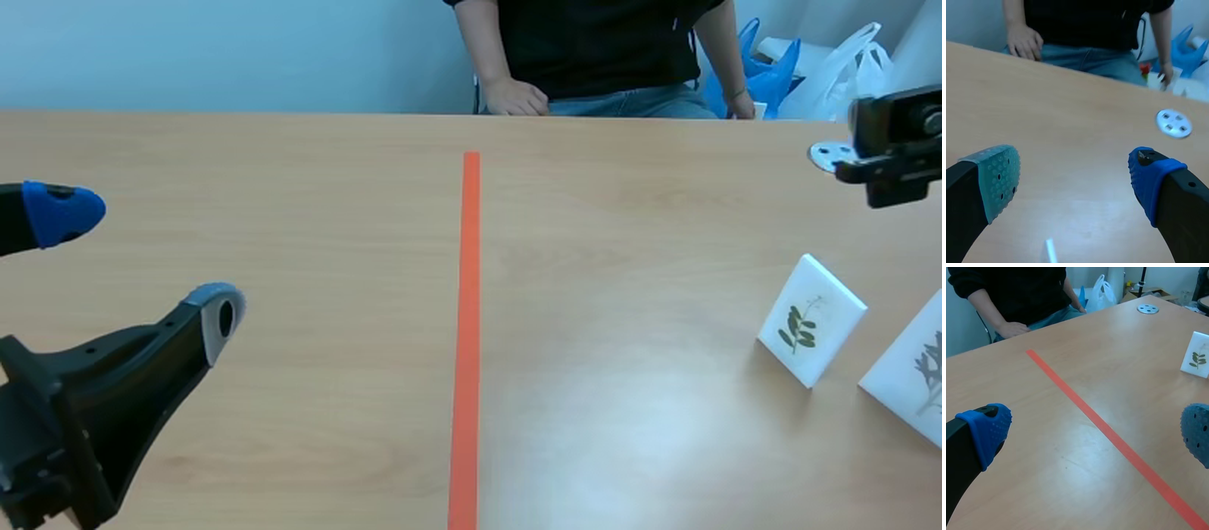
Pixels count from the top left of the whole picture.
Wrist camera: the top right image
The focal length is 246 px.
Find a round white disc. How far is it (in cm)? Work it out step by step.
Location: (1174, 122)
Opposite edges: (1156, 116), (1191, 131)
Size in pixels = √((1191 − 1156)² + (131 − 116)²) = 38 px
Real size ≈ 7.9 cm
Depth = focal length × real size / size in pixels = 246 × 7.9 / 38 = 51.1 cm
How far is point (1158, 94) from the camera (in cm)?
57.0
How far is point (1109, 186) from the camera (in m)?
0.385
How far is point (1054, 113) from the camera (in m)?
0.452
